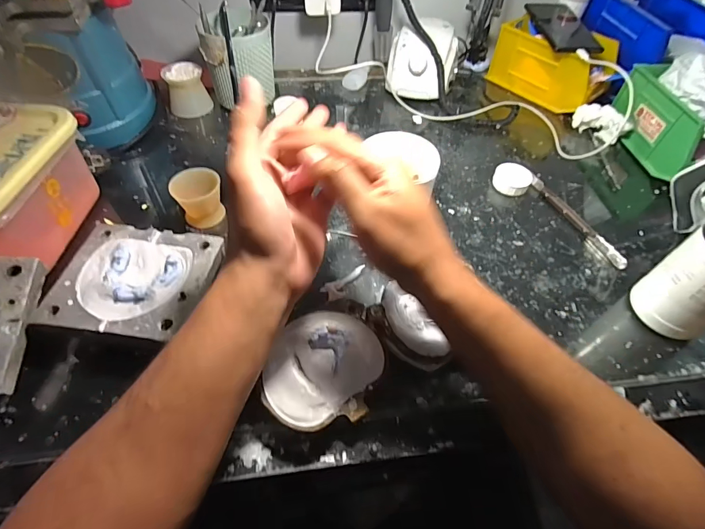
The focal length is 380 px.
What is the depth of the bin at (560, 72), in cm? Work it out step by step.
Edges: (494, 49), (606, 84)
Physical size across the line of sight ~ 19.1 cm
Size in the image = sqrt((606 - 494)**2 + (84 - 49)**2) = 117 px
Depth = focal length * physical size / size in the image = 380 * 19.1 / 117 = 62.0 cm
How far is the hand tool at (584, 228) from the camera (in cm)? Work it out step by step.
Edges: (532, 182), (625, 268)
Physical size across the line of sight ~ 15.4 cm
Size in the image = sqrt((625 - 532)**2 + (268 - 182)**2) = 127 px
Depth = focal length * physical size / size in the image = 380 * 15.4 / 127 = 46.1 cm
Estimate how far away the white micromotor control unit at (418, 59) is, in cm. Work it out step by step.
Edges: (422, 17), (422, 100)
Physical size across the line of sight ~ 13.4 cm
Size in the image = 100 - 17 = 83 px
Depth = focal length * physical size / size in the image = 380 * 13.4 / 83 = 61.3 cm
